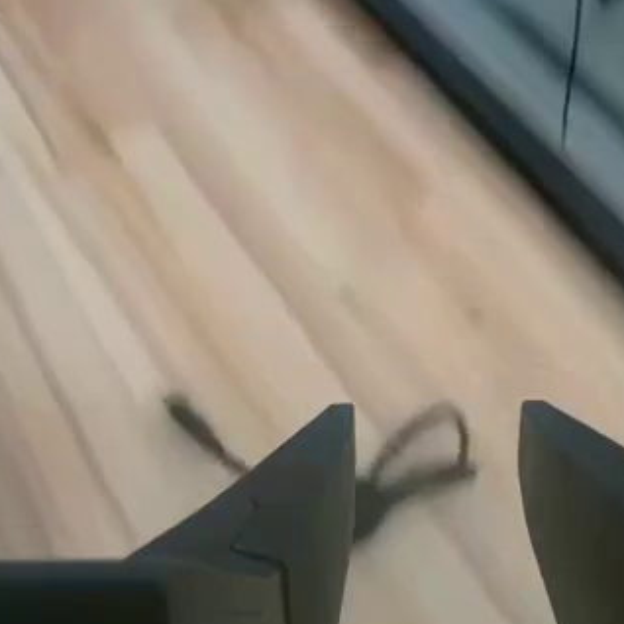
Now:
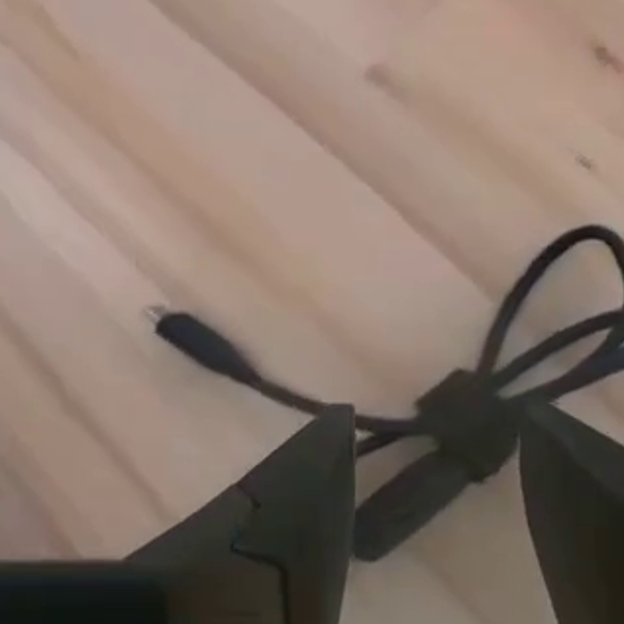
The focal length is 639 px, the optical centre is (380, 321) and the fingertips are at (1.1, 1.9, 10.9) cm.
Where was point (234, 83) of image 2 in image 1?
[256, 272]
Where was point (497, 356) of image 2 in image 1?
[380, 473]
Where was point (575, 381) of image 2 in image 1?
[421, 497]
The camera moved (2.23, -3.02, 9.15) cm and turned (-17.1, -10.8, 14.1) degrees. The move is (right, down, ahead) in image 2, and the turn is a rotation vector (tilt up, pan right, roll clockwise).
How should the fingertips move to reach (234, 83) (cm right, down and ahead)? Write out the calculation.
In image 1: (256, 272)
Lens distortion: small
Corrected for the turn = (256, 272) rotated by (17.1, 10.8, -14.1) degrees = (341, 93)
Disparity in x = 341 − 234 = 107 px
Pixels from centre = 341 − 380 = -39 px
Depth = (focal length × move right − pixels from centre × move ahead) / disparity = (639 × 2.23 − (-39) × 9.15) / 107 = (1424.97 − (-356.85)) / 107 = 1781.82 / 107 = 16.7 cm
Right of the camera = (x − centre x) × depth / focal length = (234 − 380) × 16.7 / 639 = -3.8 cm
Down from the camera = (y − centre y) × depth / focal length = (83 − 321) × 16.7 / 639 = -6.2 cm
Offset = (right, down, depth) − fingertips = (-3.8, -6.2, 16.7) − (1.1, 1.9, 10.9) = (-4.9, -8.1, 5.8) cm
If I closed now, would that point be between the fingertips? no
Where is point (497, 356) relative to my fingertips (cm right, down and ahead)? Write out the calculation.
In image 1: (380, 473)
Lens distortion: small
Corrected for the turn = (380, 473) rotated by (17.1, 10.8, -14.1) degrees = (514, 262)
Disparity in y = 262 − 356 = -94 px
Pixels from centre = 262 − 321 = -59 px
Depth = (focal length × move down − pixels from centre × move ahead) / disparity = (639 × (-3.02) − (-59) × 9.15) / (-94) = (-1929.78 − (-539.85)) / (-94) = -1389.93 / (-94) = 14.8 cm
Right of the camera = (x − centre x) × depth / focal length = (497 − 380) × 14.8 / 639 = 2.7 cm
Down from the camera = (y − centre y) × depth / focal length = (356 − 321) × 14.8 / 639 = 0.8 cm
Offset = (right, down, depth) − fingertips = (2.7, 0.8, 14.8) − (1.1, 1.9, 10.9) = (1.6, -1.1, 3.9) cm
If I closed now, would that point be between the fingertips? no
